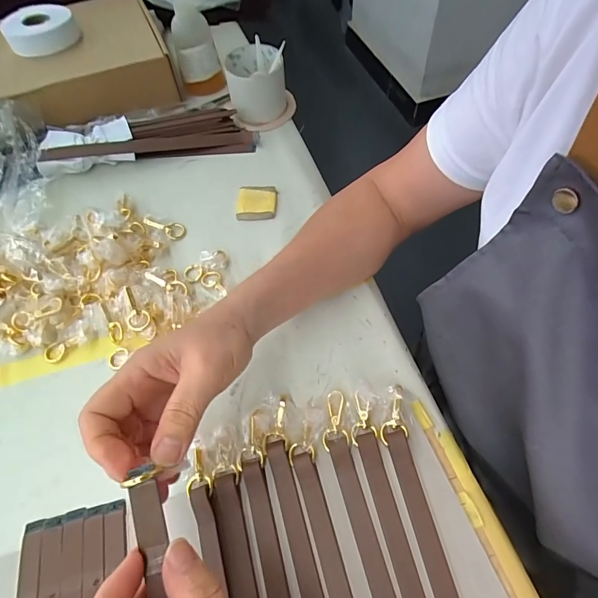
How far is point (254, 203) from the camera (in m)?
0.464
